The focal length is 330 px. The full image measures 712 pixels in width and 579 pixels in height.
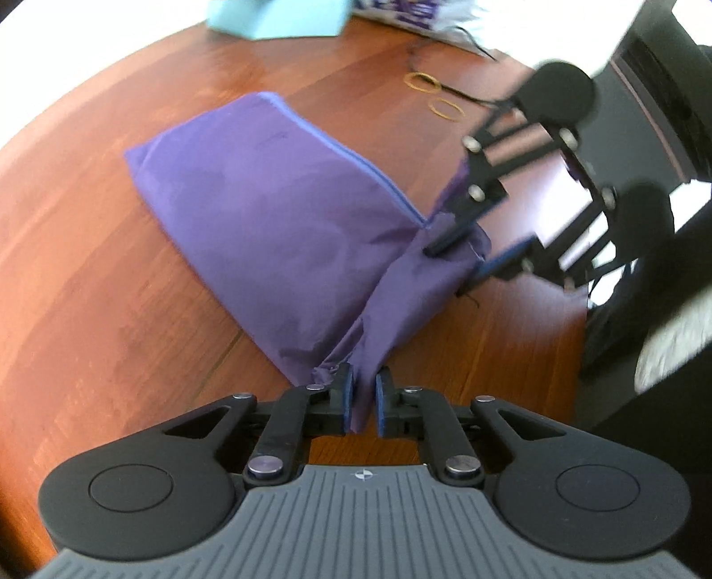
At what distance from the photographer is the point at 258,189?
0.21 m

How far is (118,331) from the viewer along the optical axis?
155 mm

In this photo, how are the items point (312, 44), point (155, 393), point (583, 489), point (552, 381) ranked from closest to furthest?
1. point (583, 489)
2. point (155, 393)
3. point (552, 381)
4. point (312, 44)

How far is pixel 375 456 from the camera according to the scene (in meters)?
0.15

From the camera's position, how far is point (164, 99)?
269 mm

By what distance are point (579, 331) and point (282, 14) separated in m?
0.53

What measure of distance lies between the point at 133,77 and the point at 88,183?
212 millimetres

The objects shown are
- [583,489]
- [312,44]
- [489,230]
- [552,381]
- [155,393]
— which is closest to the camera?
[583,489]

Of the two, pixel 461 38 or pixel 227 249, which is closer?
pixel 227 249

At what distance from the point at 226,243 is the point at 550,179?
0.34 meters

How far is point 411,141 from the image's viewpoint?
291 millimetres

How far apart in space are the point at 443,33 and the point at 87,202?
620 millimetres

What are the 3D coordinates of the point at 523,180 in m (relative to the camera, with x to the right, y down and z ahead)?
(0.172, -0.113, 0.303)

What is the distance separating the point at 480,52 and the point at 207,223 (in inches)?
24.88

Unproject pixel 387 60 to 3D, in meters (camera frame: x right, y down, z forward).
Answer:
(0.042, -0.322, 0.393)

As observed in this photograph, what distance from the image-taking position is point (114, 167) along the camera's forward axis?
21.4 cm

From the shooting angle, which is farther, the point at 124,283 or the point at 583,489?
the point at 124,283

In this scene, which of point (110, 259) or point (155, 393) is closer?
point (155, 393)

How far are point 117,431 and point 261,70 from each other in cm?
37.9

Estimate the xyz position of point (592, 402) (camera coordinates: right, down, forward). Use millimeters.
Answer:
(163, 79, 181)

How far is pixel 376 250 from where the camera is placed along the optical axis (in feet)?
0.65

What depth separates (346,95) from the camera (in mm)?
316

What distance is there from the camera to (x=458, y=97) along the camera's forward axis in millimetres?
371
